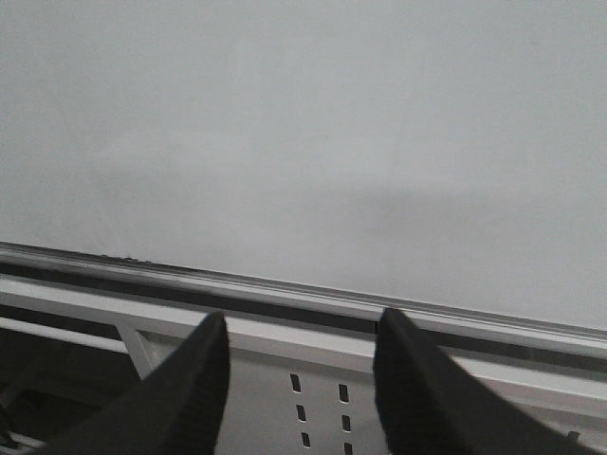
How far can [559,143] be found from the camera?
0.21m

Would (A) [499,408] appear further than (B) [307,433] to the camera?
No

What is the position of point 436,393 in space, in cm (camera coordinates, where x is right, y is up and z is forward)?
(2.1, -2.9, 7.7)

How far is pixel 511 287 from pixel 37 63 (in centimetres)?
29.2

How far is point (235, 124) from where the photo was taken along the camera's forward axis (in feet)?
0.81

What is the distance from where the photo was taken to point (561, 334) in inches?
10.50

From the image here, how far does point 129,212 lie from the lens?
1.018 feet

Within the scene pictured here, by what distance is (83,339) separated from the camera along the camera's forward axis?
1.412 feet

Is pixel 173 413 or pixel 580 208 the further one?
pixel 580 208

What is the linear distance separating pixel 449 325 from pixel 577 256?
0.270 feet

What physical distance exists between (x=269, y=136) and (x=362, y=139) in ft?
0.16

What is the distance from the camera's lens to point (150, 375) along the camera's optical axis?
0.270 feet

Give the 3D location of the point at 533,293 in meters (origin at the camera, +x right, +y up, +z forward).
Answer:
(0.125, -0.042, 0.258)

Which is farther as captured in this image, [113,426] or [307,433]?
[307,433]

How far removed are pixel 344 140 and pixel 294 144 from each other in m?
0.03

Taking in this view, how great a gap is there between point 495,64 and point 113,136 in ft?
0.69

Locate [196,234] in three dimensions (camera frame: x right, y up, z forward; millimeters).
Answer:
(-72, -11, 304)

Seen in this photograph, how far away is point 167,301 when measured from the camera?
1.213 ft

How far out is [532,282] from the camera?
25.4 centimetres

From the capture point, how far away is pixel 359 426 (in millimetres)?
393

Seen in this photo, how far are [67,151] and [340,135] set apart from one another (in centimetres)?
17.7

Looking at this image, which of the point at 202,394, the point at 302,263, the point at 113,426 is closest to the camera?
the point at 113,426

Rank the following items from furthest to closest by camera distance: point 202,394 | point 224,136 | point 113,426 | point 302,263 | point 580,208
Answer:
point 302,263
point 224,136
point 580,208
point 202,394
point 113,426
